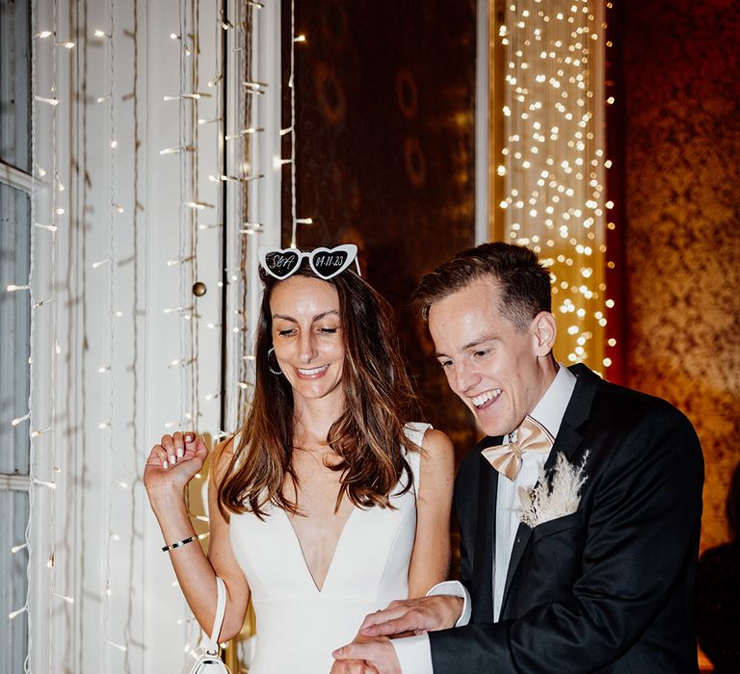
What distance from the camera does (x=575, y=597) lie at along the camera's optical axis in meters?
1.91

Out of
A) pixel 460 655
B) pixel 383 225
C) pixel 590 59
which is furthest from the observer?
pixel 590 59

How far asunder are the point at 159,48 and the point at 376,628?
189 centimetres

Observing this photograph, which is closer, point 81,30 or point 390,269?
point 81,30

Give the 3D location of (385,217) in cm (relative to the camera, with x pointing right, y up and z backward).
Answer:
(7, 49, -393)

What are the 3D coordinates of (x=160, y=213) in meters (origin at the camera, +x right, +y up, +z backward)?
(-0.65, 0.38, -2.95)

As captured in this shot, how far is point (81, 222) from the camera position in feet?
9.32

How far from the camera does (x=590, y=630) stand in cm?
185

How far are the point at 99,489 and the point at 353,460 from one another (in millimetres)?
775

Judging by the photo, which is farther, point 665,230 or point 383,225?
point 665,230

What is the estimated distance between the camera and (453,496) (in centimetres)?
268

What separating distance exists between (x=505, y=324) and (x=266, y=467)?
0.90 m

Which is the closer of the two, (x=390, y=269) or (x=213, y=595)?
(x=213, y=595)

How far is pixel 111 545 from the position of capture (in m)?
2.86

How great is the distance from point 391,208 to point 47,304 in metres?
1.72

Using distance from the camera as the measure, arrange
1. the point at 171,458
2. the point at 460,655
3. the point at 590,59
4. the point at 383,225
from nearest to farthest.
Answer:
the point at 460,655 < the point at 171,458 < the point at 383,225 < the point at 590,59

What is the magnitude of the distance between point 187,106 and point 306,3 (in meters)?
0.74

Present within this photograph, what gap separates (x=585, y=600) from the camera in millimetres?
1872

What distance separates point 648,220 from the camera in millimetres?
5207

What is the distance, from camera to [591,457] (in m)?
2.00

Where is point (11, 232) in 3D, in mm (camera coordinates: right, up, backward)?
(-932, 272, -2479)

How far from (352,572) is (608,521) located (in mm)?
892

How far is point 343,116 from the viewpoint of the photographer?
364 cm
